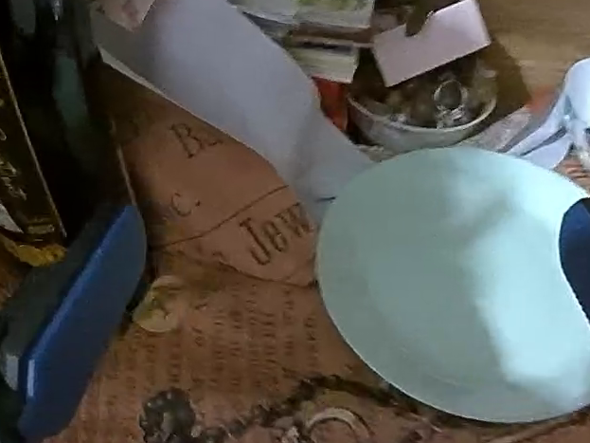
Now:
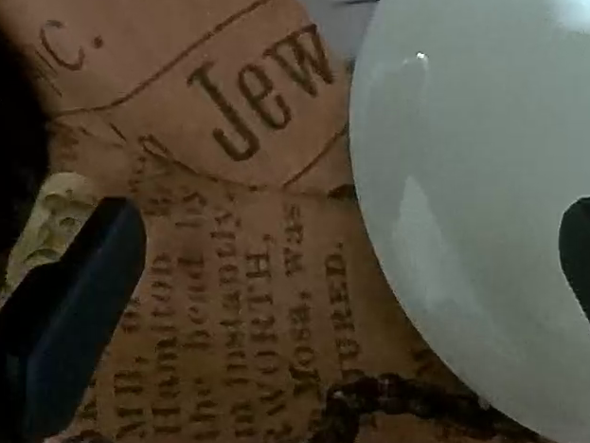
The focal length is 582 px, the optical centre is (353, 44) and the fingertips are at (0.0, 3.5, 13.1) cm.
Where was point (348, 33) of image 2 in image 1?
[317, 210]
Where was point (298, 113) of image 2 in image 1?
[292, 245]
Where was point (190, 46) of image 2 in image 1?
[240, 210]
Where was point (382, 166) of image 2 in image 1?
[331, 270]
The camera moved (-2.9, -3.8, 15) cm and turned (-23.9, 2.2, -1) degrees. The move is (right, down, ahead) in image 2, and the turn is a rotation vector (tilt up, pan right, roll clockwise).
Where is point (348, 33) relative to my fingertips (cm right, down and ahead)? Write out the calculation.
In image 1: (317, 210)
Lens distortion: too large to triangulate
Depth by eye ≈ 16.5 cm
Right of the camera = (x - centre x) × depth / focal length = (348 - 353) × 16.5 / 582 = -0.1 cm
Down from the camera = (y - centre y) × depth / focal length = (33 - 44) × 16.5 / 582 = -0.3 cm
Offset = (right, down, depth) - fingertips = (-0.1, -0.3, 16.5) - (0.0, 3.5, 13.1) = (-0.1, -3.8, 3.4) cm
Would closing now pinch that exact spot? no
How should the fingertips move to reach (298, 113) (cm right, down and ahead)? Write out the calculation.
In image 1: (292, 245)
Lens distortion: too large to triangulate
Depth by eye ≈ 13.7 cm
Right of the camera = (x - centre x) × depth / focal length = (298 - 353) × 13.7 / 582 = -1.3 cm
Down from the camera = (y - centre y) × depth / focal length = (113 - 44) × 13.7 / 582 = 1.6 cm
Offset = (right, down, depth) - fingertips = (-1.3, 1.6, 13.7) - (0.0, 3.5, 13.1) = (-1.3, -1.9, 0.6) cm
Would closing now pinch that exact spot? maybe
